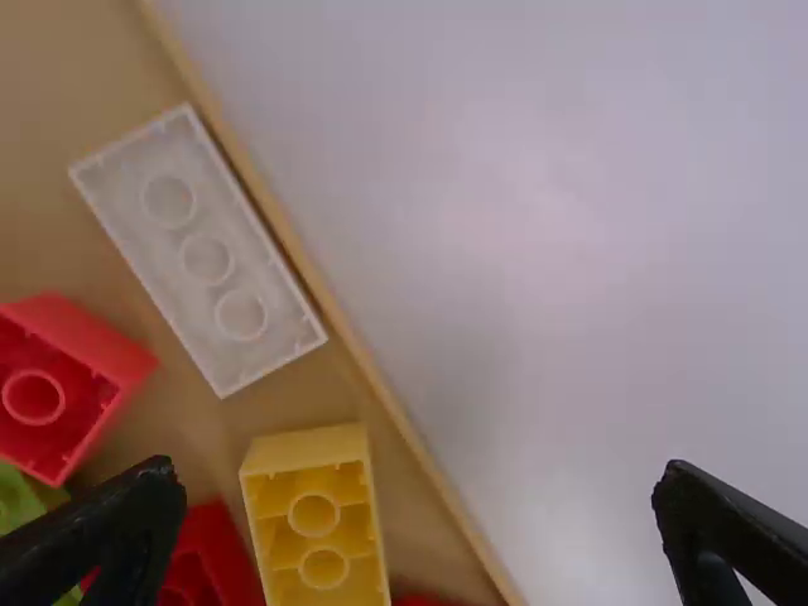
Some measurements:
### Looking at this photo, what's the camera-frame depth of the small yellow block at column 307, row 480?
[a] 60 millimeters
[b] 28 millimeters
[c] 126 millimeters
c

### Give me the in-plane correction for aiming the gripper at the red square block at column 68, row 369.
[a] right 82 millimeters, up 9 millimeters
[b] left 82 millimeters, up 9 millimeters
b

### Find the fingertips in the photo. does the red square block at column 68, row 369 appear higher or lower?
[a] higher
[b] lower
a

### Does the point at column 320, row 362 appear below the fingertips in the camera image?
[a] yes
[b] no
b

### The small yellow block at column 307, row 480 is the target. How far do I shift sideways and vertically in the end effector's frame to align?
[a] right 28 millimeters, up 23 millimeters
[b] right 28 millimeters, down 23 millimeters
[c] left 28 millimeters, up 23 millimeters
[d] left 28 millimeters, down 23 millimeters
d

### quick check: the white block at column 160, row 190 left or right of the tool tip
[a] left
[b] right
a

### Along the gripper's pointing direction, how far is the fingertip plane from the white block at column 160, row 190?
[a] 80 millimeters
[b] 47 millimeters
b

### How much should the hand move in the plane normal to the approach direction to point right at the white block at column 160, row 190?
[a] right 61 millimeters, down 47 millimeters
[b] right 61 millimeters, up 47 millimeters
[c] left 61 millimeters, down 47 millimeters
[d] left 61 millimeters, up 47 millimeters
d

